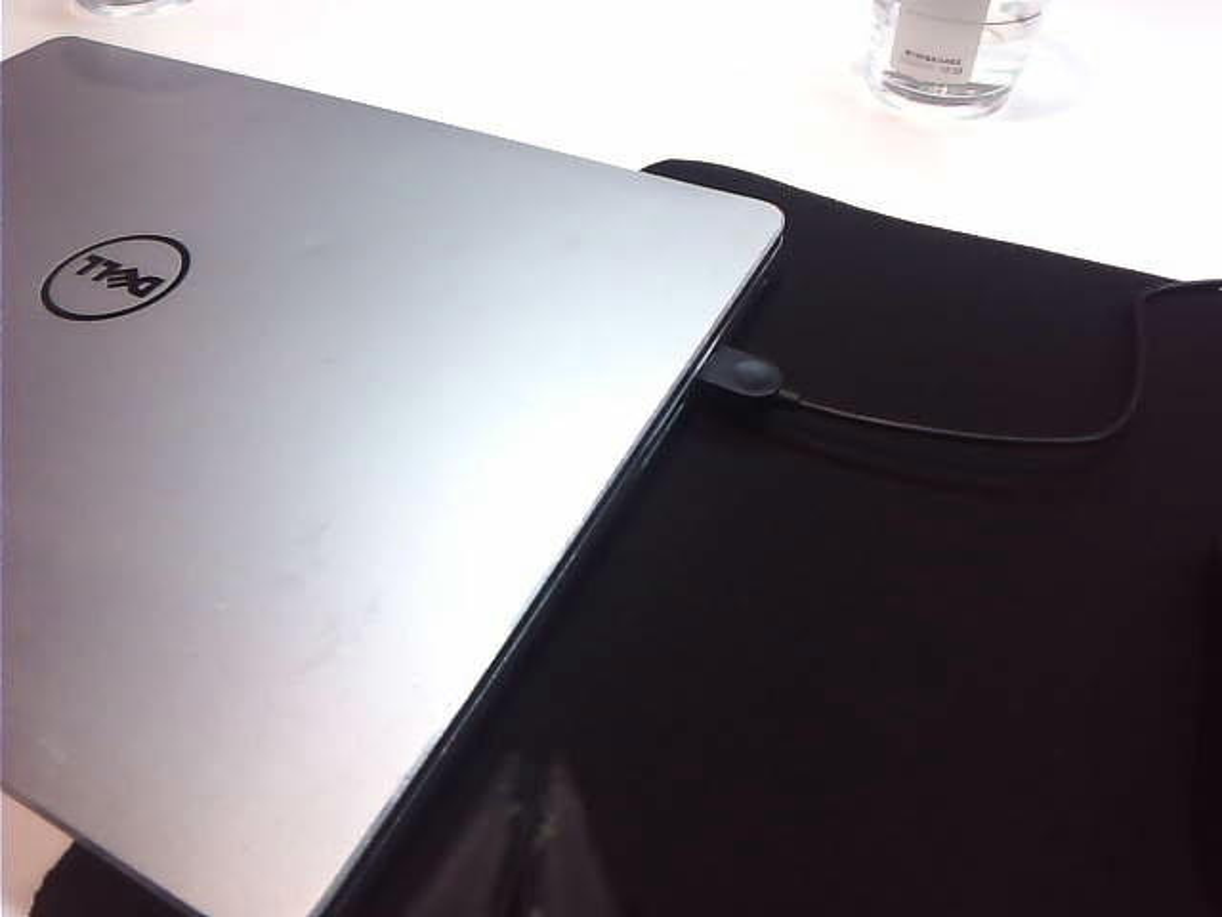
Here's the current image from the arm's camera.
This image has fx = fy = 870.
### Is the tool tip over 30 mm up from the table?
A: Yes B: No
A

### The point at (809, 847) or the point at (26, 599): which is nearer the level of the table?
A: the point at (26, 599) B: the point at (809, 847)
B

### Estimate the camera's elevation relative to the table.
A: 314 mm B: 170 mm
B

